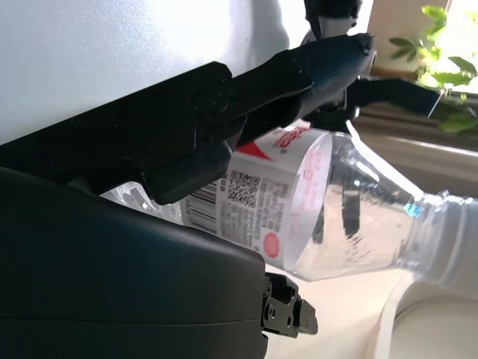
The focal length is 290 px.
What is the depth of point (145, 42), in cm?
16.2
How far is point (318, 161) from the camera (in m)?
0.097
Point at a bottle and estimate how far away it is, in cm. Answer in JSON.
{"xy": [306, 197], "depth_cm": 9.4}
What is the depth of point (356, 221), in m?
0.094
